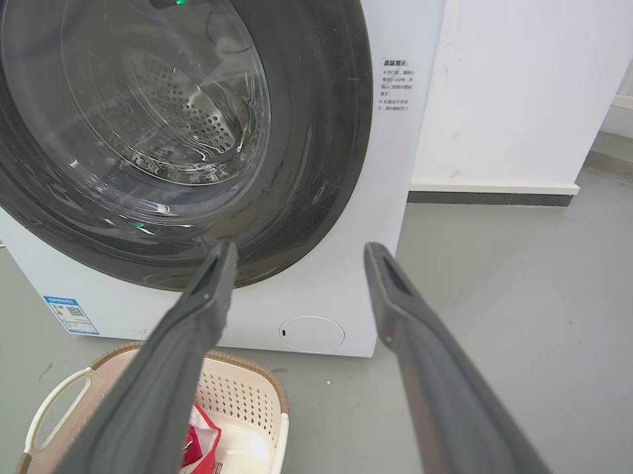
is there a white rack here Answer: No.
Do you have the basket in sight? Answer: Yes.
